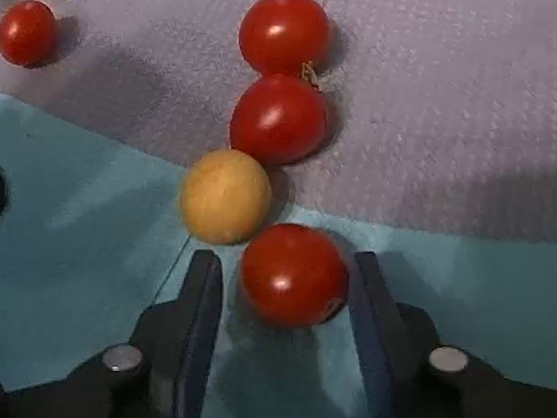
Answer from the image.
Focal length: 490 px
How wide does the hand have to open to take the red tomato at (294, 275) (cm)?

The red tomato at (294, 275): about 2.5 centimetres.

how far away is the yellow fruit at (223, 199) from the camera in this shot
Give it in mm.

Approximately 130 millimetres.

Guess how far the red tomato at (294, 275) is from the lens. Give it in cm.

Approximately 11.3 centimetres.

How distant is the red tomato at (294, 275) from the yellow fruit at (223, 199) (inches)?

1.2 inches or so.

